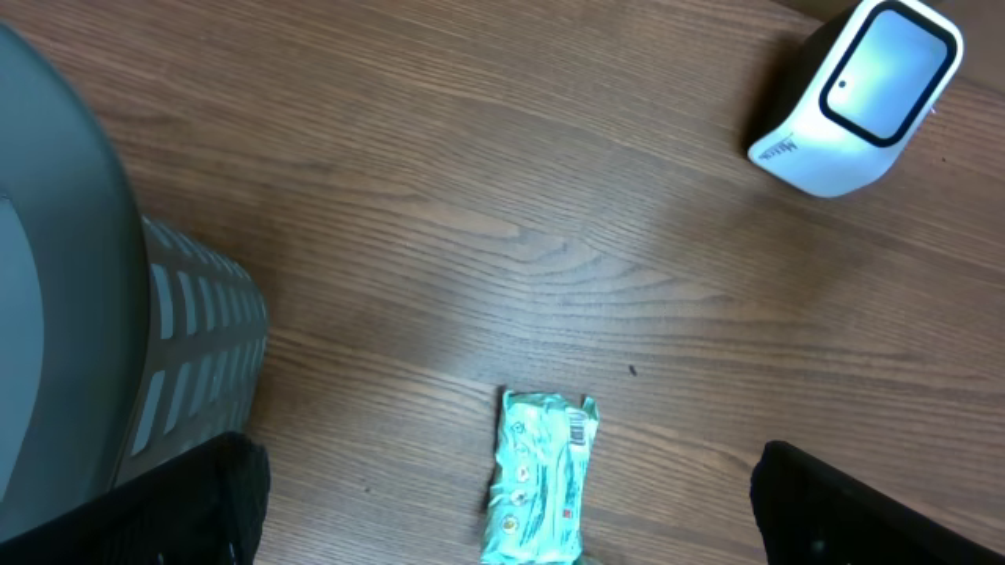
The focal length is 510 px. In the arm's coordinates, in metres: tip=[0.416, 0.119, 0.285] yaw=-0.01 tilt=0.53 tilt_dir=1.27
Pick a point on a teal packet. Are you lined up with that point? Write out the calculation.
Teal packet: at (545, 426)
Spot straight below the gripper: (437, 347)
Offset right in the picture ≈ 0.078 m
Offset up in the picture ≈ -0.055 m
Picture right, in the arm's axes = (cos(yaw), sin(yaw)) = (cos(-0.01), sin(-0.01)) = (1.000, -0.010)
Picture up, in the arm's axes = (-sin(yaw), cos(yaw)) = (0.010, 1.000)
Move = offset right * picture right + offset up * picture up = 0.078 * (1.000, -0.010) + (-0.055) * (0.010, 1.000) = (0.077, -0.056) m
Target = tip + move = (0.416, 0.119) + (0.077, -0.056) = (0.493, 0.063) m
Distance to move = sqrt(0.077^2 + (-0.056)^2) = 0.095 m
Lined up (within 0.02 m)? 0.095 >= 0.02, so no
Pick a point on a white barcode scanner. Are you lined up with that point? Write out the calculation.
White barcode scanner: at (877, 63)
Spot straight below the gripper: (437, 347)
Offset right in the picture ≈ 0.300 m
Offset up in the picture ≈ 0.205 m
Picture right, in the arm's axes = (cos(yaw), sin(yaw)) = (cos(-0.01), sin(-0.01)) = (1.000, -0.010)
Picture up, in the arm's axes = (-sin(yaw), cos(yaw)) = (0.010, 1.000)
Move = offset right * picture right + offset up * picture up = 0.300 * (1.000, -0.010) + 0.205 * (0.010, 1.000) = (0.302, 0.202) m
Target = tip + move = (0.416, 0.119) + (0.302, 0.202) = (0.718, 0.321) m
Distance to move = sqrt(0.302^2 + 0.202^2) = 0.363 m
Lined up (within 0.02 m)? 0.363 >= 0.02, so no
